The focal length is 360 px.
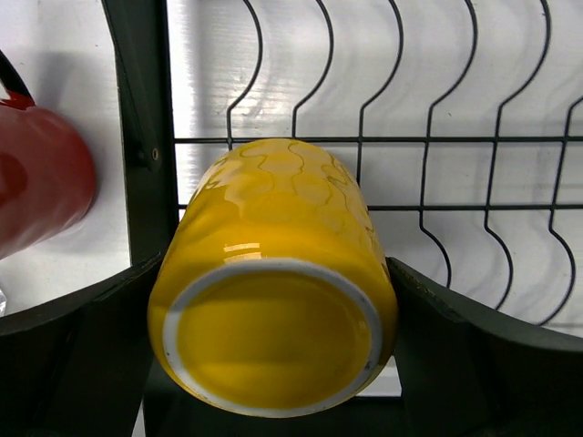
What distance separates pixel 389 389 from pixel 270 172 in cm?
19.9

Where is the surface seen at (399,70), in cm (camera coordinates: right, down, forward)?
(6.3, -8.7, 20.4)

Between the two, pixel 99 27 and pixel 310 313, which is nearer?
pixel 310 313

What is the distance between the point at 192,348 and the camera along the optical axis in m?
0.102

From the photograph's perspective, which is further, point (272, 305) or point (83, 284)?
point (83, 284)

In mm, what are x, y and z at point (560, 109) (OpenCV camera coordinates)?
(156, -64, 203)

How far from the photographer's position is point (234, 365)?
0.104 m

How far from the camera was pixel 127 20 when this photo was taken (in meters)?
0.144

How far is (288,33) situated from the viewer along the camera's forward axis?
203 mm

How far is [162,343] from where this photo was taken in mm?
102

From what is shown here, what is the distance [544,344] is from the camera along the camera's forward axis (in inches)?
2.39

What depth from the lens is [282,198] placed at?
4.25 inches

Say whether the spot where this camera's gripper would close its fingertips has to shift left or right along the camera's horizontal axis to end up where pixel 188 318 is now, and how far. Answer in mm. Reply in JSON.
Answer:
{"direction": "left", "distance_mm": 22}

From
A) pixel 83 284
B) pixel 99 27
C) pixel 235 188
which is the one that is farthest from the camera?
pixel 83 284

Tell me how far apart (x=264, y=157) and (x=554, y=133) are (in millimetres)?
181

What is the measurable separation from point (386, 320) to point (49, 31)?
24.8 centimetres

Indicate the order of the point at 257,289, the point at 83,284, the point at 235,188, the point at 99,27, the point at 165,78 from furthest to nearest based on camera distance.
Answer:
the point at 83,284, the point at 99,27, the point at 165,78, the point at 235,188, the point at 257,289

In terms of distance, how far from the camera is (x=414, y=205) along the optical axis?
221 mm

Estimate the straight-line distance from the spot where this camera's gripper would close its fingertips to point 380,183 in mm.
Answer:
101

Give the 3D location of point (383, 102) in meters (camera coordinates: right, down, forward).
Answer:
(0.054, -0.069, 0.208)

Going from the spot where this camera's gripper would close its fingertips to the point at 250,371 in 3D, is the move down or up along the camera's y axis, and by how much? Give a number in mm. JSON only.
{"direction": "down", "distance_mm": 27}

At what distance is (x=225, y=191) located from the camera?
116mm

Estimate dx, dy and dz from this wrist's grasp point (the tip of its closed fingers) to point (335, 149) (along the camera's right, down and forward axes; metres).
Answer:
(0.033, -0.061, 0.066)

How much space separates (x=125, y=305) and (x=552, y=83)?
0.243 metres

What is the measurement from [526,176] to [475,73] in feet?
0.227

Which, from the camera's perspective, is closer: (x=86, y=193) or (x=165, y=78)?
(x=165, y=78)

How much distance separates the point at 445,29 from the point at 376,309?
178 mm
